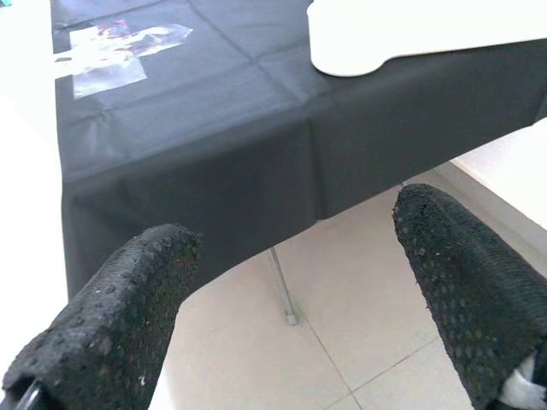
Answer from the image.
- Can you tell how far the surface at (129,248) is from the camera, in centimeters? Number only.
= 7.7
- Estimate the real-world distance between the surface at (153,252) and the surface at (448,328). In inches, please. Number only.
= 2.6
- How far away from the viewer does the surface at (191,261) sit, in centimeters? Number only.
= 9.7
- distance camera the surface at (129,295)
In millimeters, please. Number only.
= 64
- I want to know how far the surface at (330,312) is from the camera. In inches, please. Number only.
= 34.1
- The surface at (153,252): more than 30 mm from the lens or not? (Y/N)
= Y
